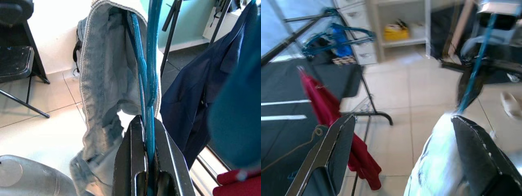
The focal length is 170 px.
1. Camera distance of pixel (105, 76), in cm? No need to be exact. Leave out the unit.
14
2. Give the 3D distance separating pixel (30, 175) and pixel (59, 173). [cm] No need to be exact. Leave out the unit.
8
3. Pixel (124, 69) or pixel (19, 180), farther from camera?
pixel (19, 180)
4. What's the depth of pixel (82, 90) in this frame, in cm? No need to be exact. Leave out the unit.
13
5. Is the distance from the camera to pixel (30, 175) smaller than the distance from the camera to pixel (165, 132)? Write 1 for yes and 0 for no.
0
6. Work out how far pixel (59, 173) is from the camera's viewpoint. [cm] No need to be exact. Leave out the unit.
40
